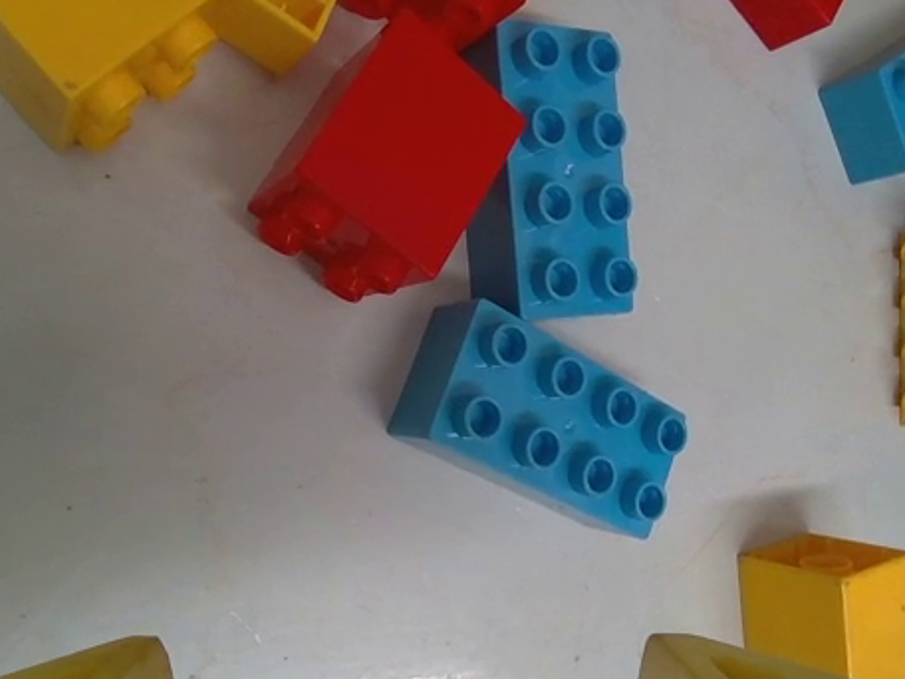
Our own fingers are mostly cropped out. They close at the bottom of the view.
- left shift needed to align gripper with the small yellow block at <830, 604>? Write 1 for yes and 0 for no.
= 0
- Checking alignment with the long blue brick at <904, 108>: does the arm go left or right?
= right
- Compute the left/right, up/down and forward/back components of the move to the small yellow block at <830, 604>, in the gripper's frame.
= right: 10.9 cm, down: 6.2 cm, forward: 8.4 cm
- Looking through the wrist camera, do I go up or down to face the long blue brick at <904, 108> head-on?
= up
